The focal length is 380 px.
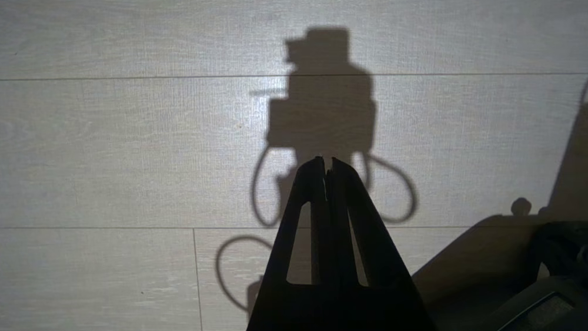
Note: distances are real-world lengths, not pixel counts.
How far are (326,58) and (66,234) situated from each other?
16.72 inches

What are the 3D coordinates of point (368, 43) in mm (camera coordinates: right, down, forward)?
(90, -146, 467)

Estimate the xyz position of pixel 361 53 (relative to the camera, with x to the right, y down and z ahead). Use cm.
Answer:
(8.2, -13.4, 47.0)

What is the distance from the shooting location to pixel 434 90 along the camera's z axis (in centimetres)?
47.6

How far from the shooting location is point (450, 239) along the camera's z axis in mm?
511

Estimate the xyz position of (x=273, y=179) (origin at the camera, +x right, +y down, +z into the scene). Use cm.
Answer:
(-2.6, 2.0, 50.0)

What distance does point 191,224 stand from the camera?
1.683 ft

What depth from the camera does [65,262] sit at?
20.92 inches

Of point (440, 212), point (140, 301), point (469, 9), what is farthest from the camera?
point (140, 301)

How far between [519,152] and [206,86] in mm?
404

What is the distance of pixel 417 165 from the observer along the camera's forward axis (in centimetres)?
49.4

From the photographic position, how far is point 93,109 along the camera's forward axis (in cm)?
48.7

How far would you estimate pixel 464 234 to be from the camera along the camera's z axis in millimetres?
509

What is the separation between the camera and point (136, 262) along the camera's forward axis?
1.730 feet

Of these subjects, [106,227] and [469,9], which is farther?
[106,227]

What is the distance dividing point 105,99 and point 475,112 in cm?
46.5

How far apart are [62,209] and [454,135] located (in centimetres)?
53.0

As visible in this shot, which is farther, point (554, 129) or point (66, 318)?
point (66, 318)

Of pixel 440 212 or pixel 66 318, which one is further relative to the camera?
pixel 66 318

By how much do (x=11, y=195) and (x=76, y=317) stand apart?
199 millimetres

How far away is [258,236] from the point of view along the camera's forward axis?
515mm

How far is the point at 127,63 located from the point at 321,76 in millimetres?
239

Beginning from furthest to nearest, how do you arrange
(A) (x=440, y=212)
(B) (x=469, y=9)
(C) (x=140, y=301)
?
(C) (x=140, y=301) → (A) (x=440, y=212) → (B) (x=469, y=9)
